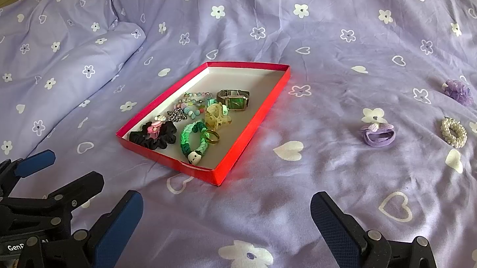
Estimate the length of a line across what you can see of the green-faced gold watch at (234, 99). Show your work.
Physical size ≈ 5.4 cm
Edges: (216, 99), (248, 100)
Size in the image = √((248 - 216)² + (100 - 99)²) = 32 px
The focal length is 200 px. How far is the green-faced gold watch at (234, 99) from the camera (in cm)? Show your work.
Depth = focal length × physical size / size in the image = 200 × 5.4 / 32 = 33.8 cm
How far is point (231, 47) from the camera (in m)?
0.508
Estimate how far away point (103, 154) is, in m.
0.308
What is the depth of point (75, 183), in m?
0.116
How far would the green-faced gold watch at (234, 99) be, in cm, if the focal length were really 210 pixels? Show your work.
Depth = focal length × physical size / size in the image = 210 × 5.4 / 32 = 35.4 cm
